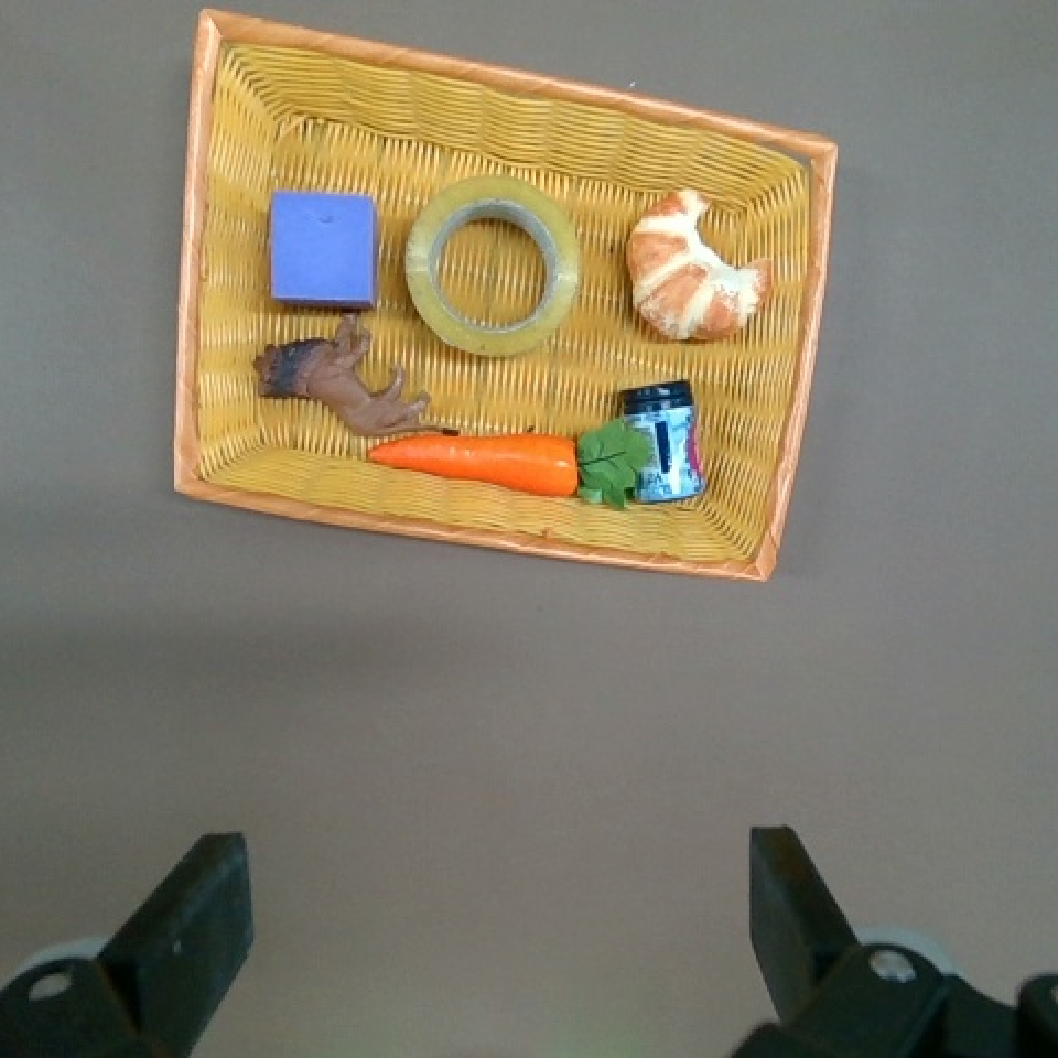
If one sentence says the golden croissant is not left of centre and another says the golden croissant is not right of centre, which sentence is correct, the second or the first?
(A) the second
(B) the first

B

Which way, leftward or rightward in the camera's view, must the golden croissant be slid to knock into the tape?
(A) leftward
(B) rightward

A

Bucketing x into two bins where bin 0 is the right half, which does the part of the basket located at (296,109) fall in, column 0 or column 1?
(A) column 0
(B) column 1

B

